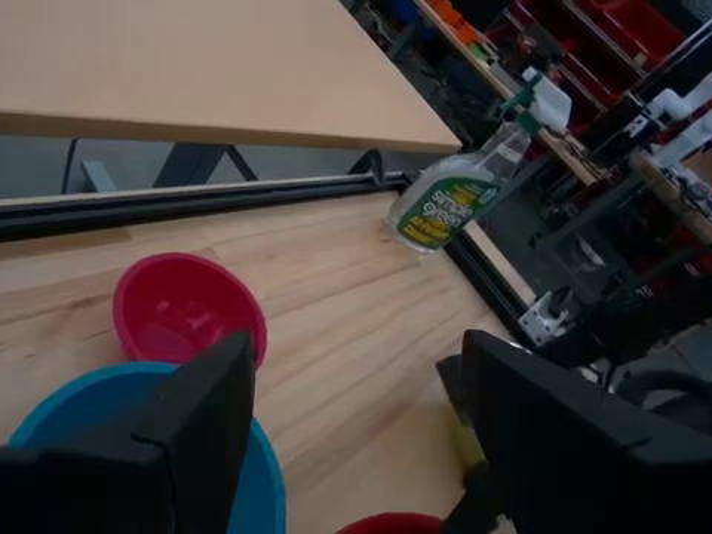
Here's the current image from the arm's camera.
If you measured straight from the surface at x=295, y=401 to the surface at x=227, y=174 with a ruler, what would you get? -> My estimate is 1.316 m.
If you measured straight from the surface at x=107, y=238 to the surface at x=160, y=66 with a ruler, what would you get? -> My estimate is 0.247 m.
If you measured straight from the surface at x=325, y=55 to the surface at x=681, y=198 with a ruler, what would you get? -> My estimate is 2.459 m.
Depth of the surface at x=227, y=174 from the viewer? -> Roughly 1.600 m.
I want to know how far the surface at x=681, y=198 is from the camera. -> 2.615 m.
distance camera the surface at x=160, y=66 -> Roughly 0.534 m.
